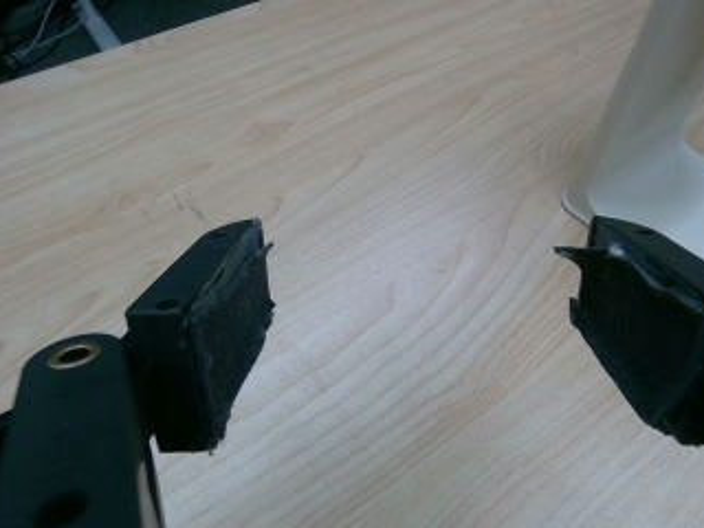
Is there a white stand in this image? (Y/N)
Y
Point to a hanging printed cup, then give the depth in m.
not in view
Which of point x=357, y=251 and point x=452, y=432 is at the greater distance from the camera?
point x=357, y=251
